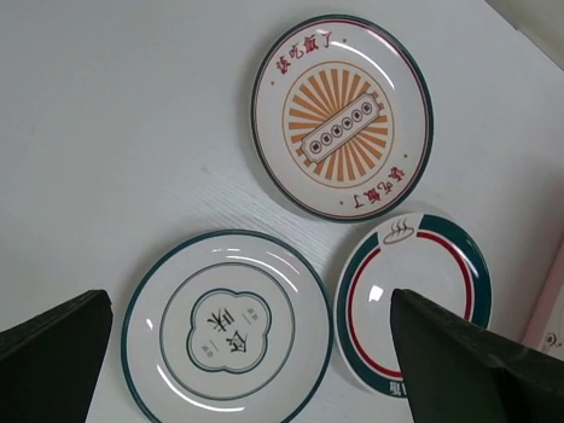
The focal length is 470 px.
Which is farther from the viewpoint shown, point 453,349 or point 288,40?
point 288,40

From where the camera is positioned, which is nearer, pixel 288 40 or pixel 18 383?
pixel 18 383

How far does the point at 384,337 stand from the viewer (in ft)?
1.452

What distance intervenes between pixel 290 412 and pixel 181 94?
28.4 centimetres

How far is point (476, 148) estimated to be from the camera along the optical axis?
492 millimetres

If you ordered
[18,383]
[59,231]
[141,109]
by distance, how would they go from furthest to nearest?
1. [141,109]
2. [59,231]
3. [18,383]

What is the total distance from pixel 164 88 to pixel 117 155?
65mm

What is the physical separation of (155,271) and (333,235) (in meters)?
0.163

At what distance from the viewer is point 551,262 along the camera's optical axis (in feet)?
1.734

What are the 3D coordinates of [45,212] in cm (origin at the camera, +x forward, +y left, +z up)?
(34.5, 17.6, 0.0)

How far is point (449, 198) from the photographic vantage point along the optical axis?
479mm

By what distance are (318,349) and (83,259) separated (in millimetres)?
211

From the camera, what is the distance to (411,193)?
46.2 cm

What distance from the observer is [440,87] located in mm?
477

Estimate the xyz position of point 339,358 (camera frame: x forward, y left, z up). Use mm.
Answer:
(429, -53, -136)

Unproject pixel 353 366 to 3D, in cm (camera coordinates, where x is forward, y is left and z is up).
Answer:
(41.7, -6.4, -13.9)

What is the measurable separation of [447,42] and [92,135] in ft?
1.140

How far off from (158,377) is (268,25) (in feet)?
1.002

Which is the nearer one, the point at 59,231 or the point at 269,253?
the point at 59,231

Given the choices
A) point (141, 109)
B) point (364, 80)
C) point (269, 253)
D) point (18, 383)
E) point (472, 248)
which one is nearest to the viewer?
point (18, 383)

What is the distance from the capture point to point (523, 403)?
2.87 inches

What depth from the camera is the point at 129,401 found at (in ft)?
1.187

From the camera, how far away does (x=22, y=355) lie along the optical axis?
0.093m
